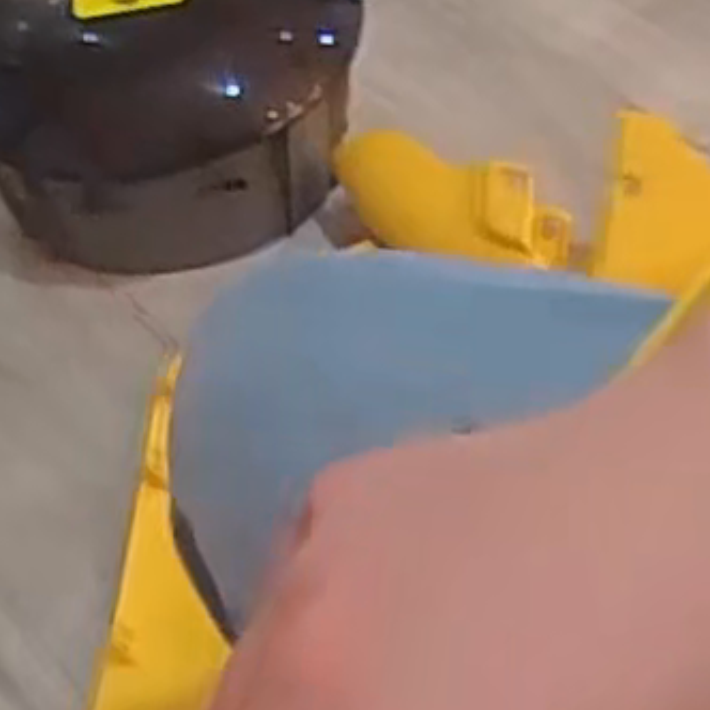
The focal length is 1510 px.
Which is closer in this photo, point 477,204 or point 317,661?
point 317,661

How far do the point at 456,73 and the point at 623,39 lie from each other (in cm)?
13.5

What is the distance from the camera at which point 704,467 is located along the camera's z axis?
0.883ft

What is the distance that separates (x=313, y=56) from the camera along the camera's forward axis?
3.516 ft

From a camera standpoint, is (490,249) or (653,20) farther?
(653,20)

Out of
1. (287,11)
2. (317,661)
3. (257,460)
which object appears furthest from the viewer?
(287,11)

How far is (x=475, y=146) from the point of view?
45.89 inches

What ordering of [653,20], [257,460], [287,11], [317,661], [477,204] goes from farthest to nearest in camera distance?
1. [653,20]
2. [287,11]
3. [477,204]
4. [257,460]
5. [317,661]

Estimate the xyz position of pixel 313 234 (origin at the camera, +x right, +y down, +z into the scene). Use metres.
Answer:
(-0.030, -0.088, 1.095)

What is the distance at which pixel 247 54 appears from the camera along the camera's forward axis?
105.1 centimetres

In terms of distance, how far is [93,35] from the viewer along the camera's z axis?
41.39 inches

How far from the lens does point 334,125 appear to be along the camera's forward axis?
3.469ft

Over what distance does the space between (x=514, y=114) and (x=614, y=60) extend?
0.308ft

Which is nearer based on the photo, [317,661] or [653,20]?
[317,661]

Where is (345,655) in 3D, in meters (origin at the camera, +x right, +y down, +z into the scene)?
(-0.002, 0.049, 0.254)

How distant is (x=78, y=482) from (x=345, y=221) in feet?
0.889

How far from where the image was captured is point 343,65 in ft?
3.532

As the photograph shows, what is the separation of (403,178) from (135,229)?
19.1 cm

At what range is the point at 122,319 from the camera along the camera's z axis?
105.7cm

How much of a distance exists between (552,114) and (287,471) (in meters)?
0.784

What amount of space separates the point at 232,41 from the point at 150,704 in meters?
0.453

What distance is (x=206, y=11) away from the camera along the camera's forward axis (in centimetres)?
105.7

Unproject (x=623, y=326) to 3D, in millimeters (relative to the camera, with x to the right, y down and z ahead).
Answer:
(76, -9, 438)
